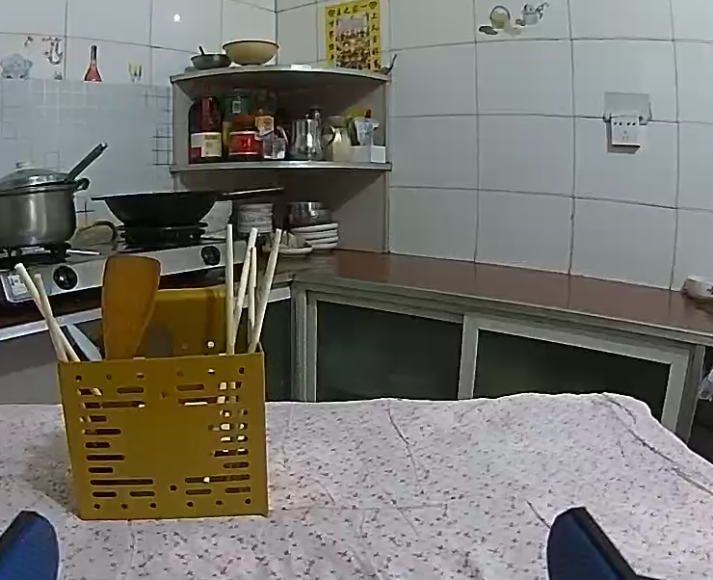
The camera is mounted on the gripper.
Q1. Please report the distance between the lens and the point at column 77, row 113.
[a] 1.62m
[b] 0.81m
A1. a

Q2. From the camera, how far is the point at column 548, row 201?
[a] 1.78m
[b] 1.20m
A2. a

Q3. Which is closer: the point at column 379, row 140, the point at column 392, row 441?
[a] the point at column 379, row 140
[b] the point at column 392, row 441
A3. b

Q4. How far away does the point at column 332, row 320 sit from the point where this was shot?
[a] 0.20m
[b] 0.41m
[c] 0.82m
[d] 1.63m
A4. d

